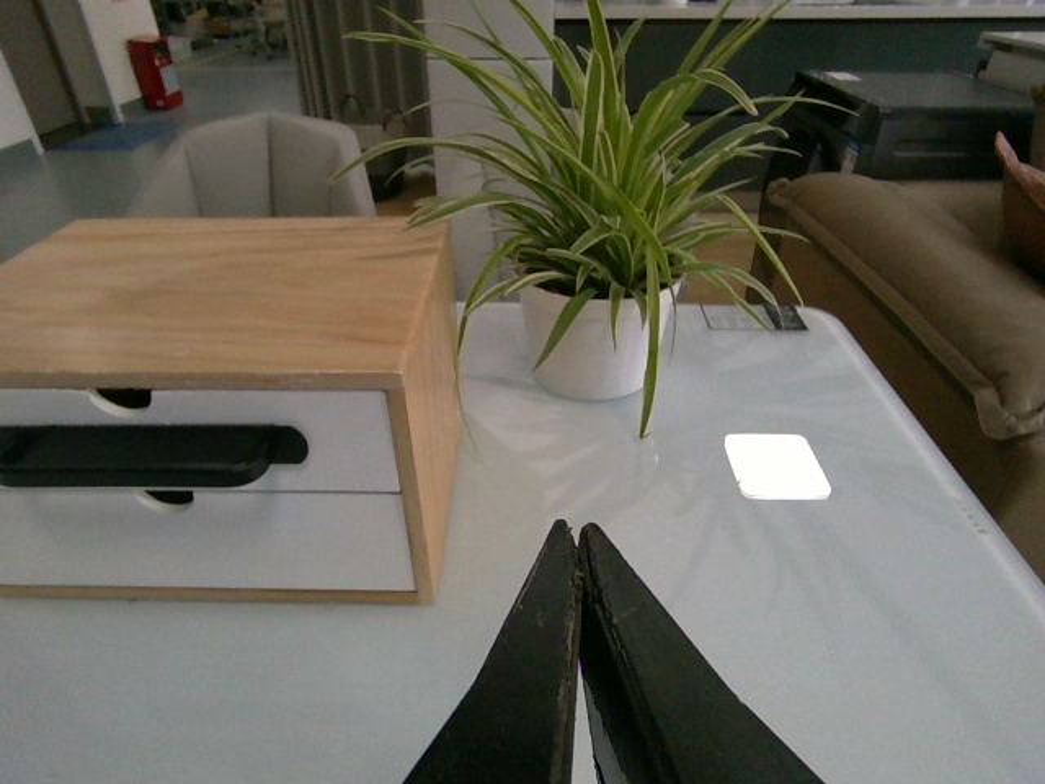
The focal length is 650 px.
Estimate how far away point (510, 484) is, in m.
0.61
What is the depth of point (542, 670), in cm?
6.9
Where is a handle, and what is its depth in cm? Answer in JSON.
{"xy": [49, 456], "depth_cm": 38.1}
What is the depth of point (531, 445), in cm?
66.3
